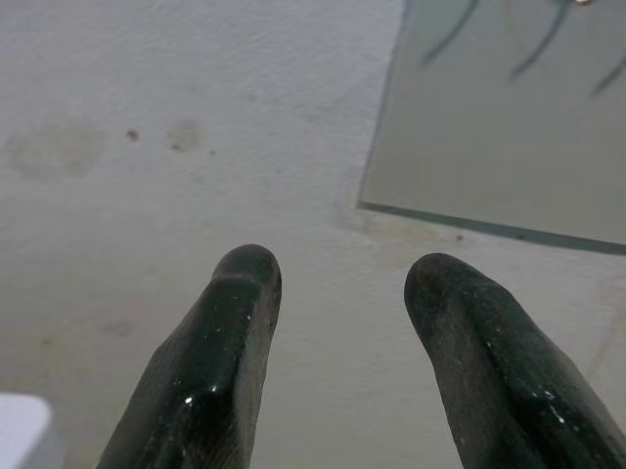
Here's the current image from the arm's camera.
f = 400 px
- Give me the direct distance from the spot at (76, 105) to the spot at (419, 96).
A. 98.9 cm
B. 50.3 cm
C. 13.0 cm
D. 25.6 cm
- D
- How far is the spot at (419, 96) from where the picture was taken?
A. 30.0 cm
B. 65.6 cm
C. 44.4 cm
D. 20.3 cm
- A
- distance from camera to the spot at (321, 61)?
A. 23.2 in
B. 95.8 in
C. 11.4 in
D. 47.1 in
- C
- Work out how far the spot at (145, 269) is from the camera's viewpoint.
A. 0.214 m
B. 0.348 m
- B
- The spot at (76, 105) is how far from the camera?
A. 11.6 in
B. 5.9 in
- A
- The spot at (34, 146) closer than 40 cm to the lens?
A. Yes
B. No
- A
